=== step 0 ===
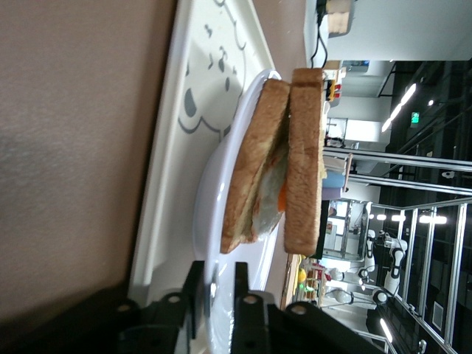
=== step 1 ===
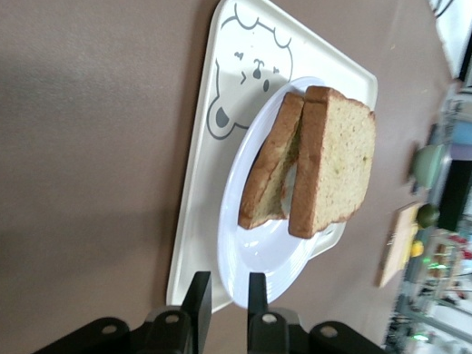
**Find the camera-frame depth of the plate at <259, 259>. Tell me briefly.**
About 345 millimeters from the camera.

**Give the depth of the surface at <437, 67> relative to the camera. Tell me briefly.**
Around 971 millimeters.

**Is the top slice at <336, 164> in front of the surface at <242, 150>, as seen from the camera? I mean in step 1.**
no

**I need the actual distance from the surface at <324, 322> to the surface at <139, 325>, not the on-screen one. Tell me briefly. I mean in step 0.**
Best guess: 69 millimeters.

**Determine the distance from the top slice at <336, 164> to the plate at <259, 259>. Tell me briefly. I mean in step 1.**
123 millimeters

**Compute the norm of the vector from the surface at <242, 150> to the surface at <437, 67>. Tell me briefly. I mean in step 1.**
~980 millimeters

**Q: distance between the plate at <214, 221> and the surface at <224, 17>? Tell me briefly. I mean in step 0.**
Looks like 146 millimeters.

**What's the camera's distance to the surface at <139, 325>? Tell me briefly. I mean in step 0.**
Roughly 108 millimeters from the viewpoint.

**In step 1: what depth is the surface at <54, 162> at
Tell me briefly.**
About 183 millimeters from the camera.

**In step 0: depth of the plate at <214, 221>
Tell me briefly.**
148 millimeters from the camera.

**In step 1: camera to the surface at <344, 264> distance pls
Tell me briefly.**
It's 677 millimeters away.

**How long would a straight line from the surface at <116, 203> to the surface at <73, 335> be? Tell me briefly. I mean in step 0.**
approx 51 millimeters

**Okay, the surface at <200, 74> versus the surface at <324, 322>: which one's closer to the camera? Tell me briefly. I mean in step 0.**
the surface at <324, 322>

